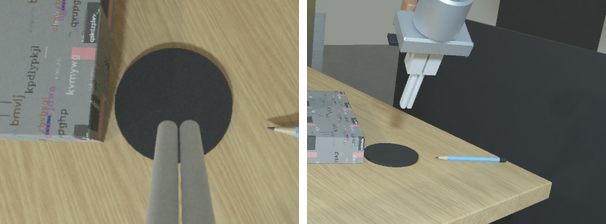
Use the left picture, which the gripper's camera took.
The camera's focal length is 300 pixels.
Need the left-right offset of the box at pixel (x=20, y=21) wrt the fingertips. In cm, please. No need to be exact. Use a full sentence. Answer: To be in line with the box at pixel (x=20, y=21), the fingertips should slide 10 cm left.
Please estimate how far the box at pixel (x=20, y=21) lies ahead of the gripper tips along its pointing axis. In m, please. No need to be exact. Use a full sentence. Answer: The forward distance from the fingertips along the gripper's pointing direction to the box at pixel (x=20, y=21) is 0.09 m.
